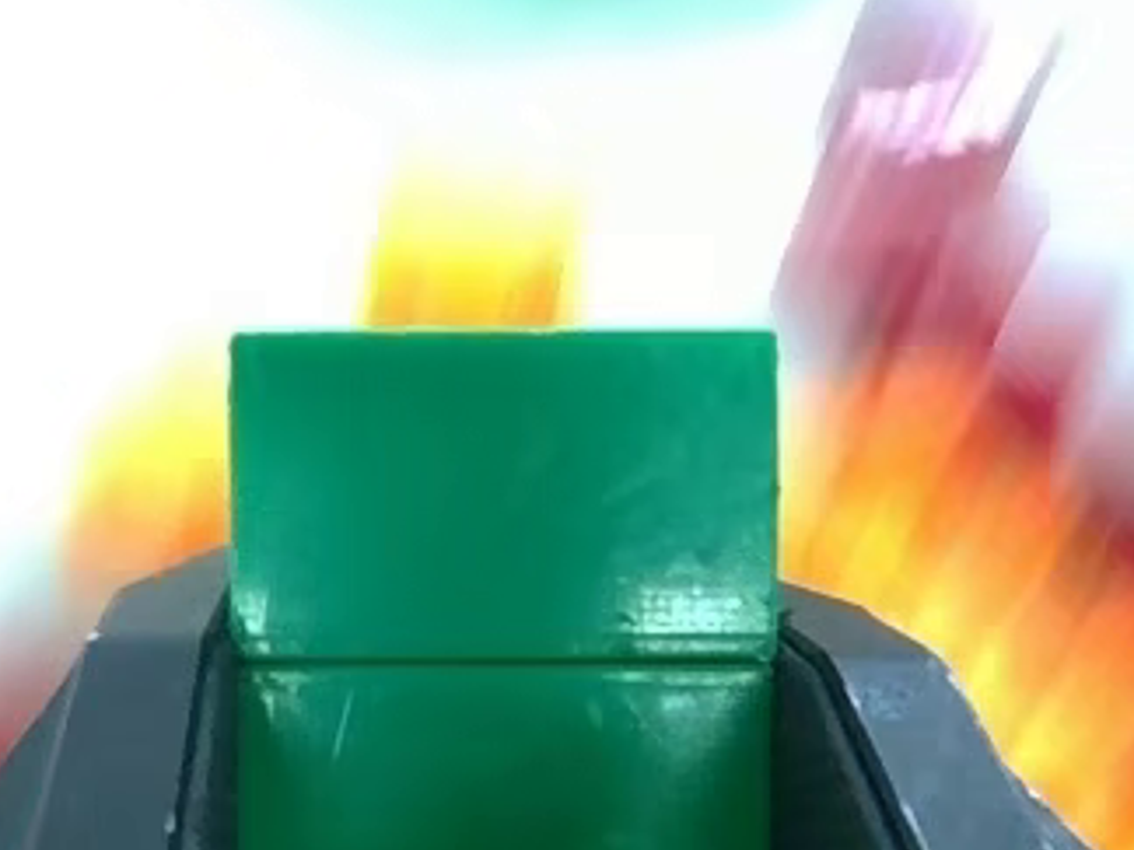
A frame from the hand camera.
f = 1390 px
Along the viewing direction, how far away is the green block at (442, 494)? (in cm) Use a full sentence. Measured from the camera, the green block at (442, 494) is 8.2 centimetres away.
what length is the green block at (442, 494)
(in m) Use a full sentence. At its longest, the green block at (442, 494) measures roughly 0.032 metres.
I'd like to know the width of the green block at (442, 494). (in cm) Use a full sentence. To fit around the green block at (442, 494), the fingers should spread 1.9 centimetres.
